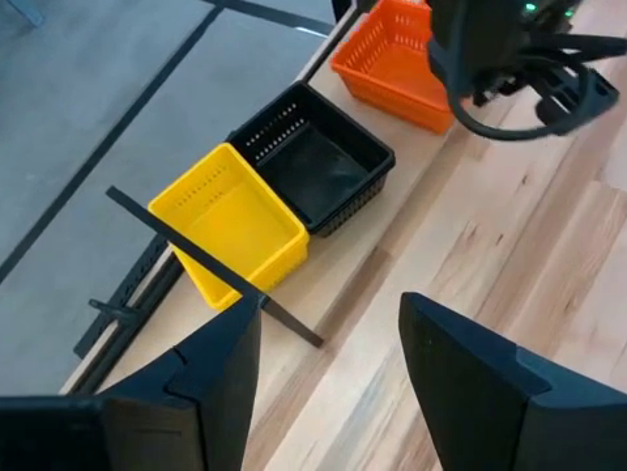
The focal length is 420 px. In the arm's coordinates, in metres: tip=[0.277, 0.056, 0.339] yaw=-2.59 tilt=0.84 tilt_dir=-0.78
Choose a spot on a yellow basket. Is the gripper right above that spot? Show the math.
Yellow basket: at (234, 229)
Going straight down, the gripper lands at: (392, 412)
Offset right in the picture ≈ -0.155 m
Offset up in the picture ≈ 0.195 m
Picture right, in the arm's axes = (cos(yaw), sin(yaw)) = (cos(-2.59), sin(-2.59)) = (-0.852, -0.524)
Picture up, in the arm's axes = (-sin(yaw), cos(yaw)) = (0.524, -0.852)
Move = offset right * picture right + offset up * picture up = -0.155 * (-0.852, -0.524) + 0.195 * (0.524, -0.852) = (0.234, -0.085) m
Goal = tip + move = (0.277, 0.056) + (0.234, -0.085) = (0.511, -0.029) m
Length of the move = sqrt(0.234^2 + (-0.085)^2) = 0.249 m
Lined up (within 0.02 m)? 0.249 >= 0.02, so no
